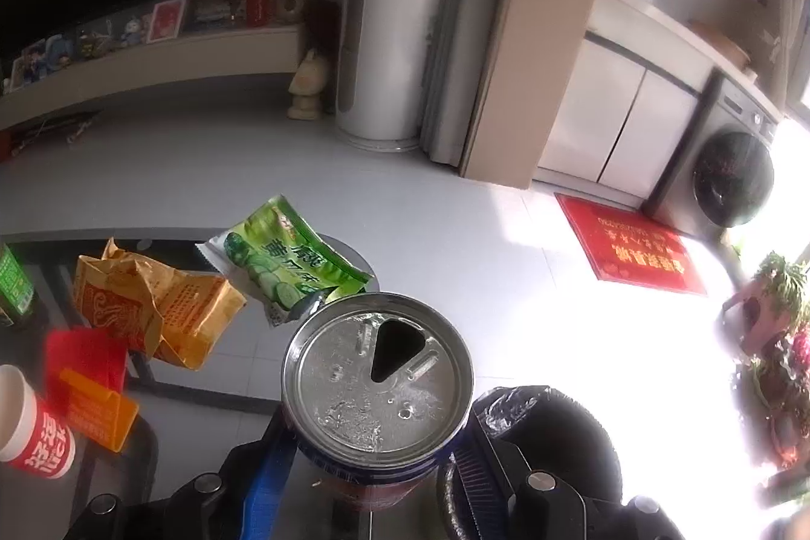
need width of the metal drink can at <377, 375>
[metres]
About 0.053 m.

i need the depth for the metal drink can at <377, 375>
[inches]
Roughly 3.7 in from the viewpoint.

